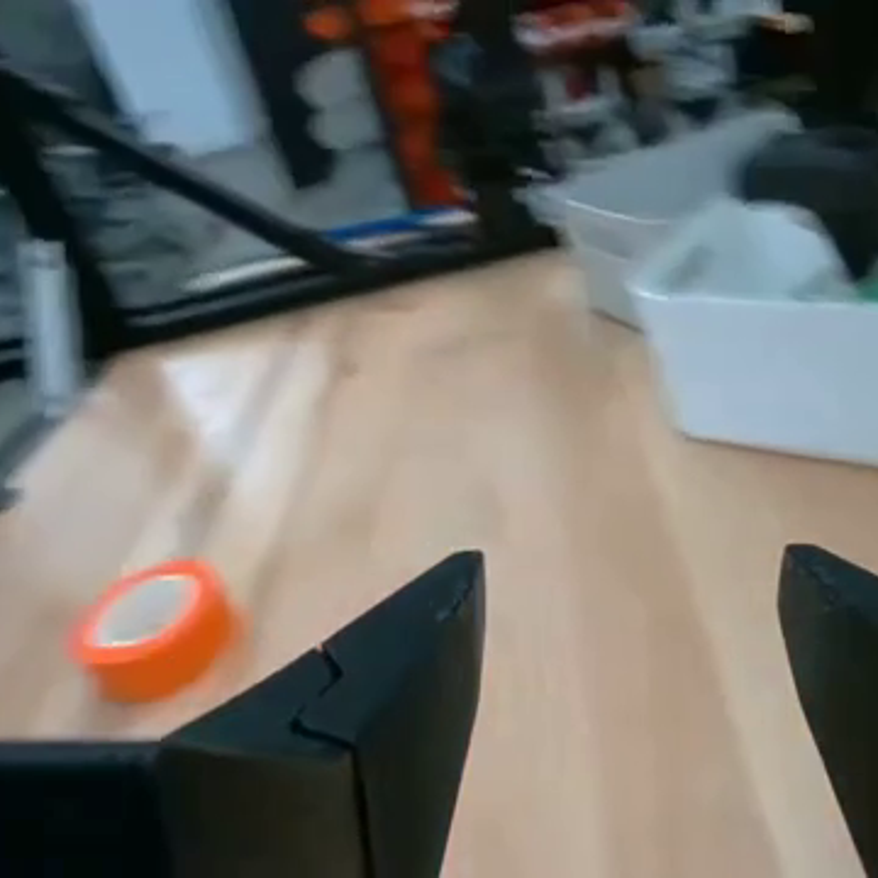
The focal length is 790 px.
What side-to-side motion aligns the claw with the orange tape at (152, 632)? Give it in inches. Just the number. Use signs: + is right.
-6.9
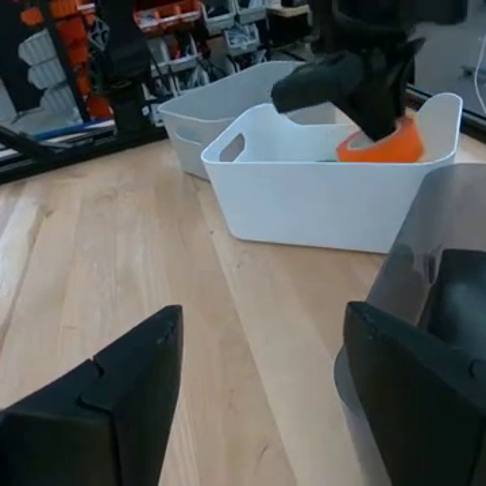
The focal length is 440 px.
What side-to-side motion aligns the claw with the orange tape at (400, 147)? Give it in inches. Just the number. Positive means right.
5.0
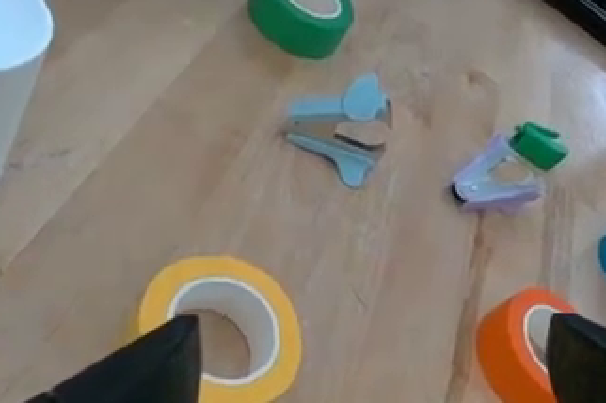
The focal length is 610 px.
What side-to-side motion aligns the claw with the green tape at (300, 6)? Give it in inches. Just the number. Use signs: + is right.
-0.8
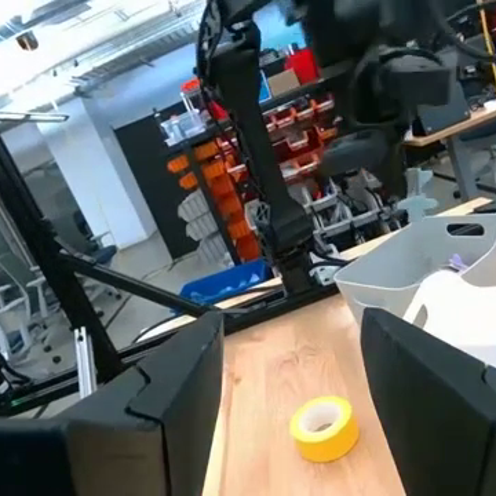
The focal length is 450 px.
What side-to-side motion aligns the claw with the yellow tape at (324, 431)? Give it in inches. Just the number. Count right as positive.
2.3
